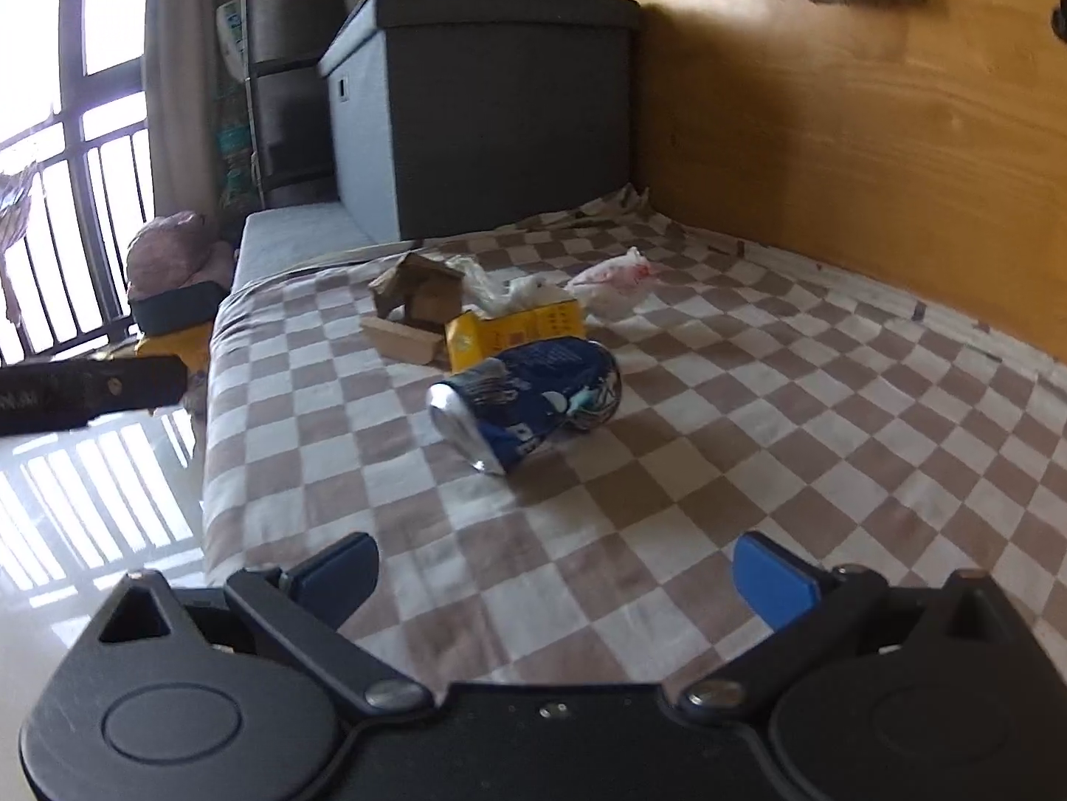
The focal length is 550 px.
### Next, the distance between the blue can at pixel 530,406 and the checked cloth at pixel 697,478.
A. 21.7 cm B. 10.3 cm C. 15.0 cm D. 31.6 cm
B

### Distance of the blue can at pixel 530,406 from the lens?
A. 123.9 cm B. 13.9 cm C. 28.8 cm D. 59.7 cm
C

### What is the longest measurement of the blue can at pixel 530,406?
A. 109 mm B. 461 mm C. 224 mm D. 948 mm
A

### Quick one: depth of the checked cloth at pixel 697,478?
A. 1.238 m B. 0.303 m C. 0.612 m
B

